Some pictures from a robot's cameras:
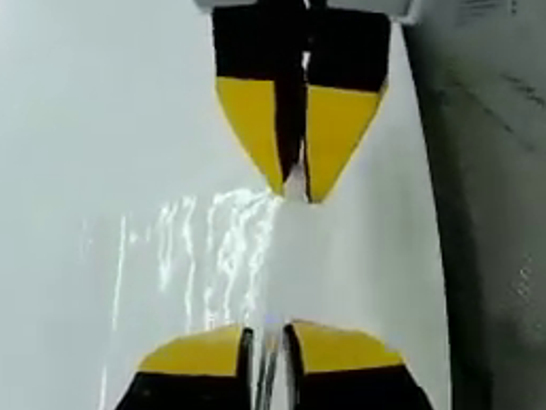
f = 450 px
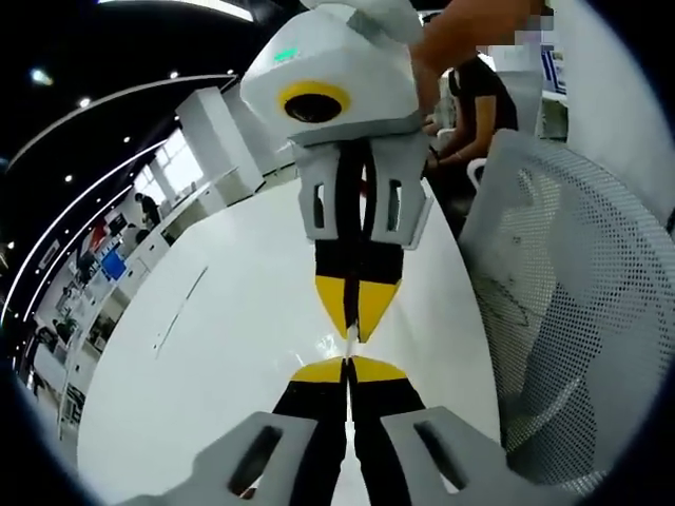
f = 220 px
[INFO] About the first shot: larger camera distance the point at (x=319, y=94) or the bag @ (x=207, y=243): The bag @ (x=207, y=243).
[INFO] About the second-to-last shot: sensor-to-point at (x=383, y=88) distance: 12.6 cm.
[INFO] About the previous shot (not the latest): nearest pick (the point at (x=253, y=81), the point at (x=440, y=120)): The point at (x=253, y=81).
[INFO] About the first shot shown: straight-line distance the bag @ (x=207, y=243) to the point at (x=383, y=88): 15.2 cm.
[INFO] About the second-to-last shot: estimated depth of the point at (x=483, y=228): 21.4 cm.
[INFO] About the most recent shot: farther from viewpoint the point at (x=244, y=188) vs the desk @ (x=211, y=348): The point at (x=244, y=188).
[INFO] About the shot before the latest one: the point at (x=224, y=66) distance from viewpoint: 13.9 cm.
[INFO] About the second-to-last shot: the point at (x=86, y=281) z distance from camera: 26.4 cm.
